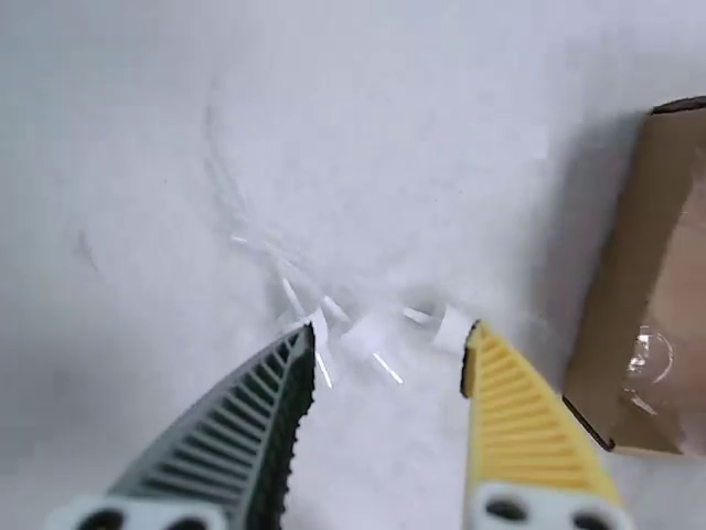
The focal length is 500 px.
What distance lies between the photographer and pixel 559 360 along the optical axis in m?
0.264

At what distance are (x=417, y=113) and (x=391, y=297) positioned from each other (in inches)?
3.59

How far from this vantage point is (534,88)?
9.27 inches

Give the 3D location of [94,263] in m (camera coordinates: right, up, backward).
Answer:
(-0.128, 0.001, -0.247)

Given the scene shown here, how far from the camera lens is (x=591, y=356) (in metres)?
0.248

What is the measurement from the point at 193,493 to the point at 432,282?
18.8cm

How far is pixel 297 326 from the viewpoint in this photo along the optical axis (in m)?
0.256

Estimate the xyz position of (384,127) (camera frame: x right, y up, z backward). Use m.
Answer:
(0.015, 0.066, -0.237)

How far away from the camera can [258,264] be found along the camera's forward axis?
0.818 feet

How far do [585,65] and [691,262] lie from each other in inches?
4.44

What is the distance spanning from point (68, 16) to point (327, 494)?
0.875 ft

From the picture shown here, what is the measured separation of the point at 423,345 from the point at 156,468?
190 mm

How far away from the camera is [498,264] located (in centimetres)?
25.3

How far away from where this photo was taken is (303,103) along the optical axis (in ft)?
0.768

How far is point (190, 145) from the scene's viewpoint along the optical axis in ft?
0.776

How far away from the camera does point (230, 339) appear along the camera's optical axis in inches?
10.08

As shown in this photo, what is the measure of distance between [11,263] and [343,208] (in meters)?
0.166

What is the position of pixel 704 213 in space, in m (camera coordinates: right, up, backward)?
(0.172, 0.025, -0.244)
